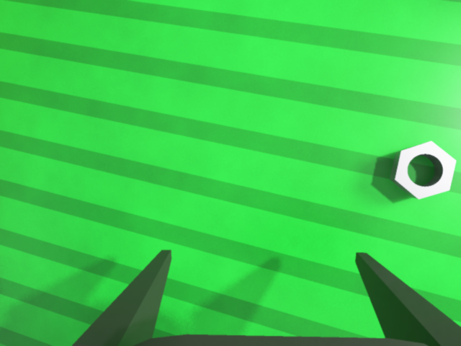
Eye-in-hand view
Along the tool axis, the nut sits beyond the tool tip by 4.3 centimetres.
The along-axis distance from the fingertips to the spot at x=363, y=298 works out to 3.5 centimetres.
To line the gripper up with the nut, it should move 9.1 centimetres right and 2.9 centimetres up.
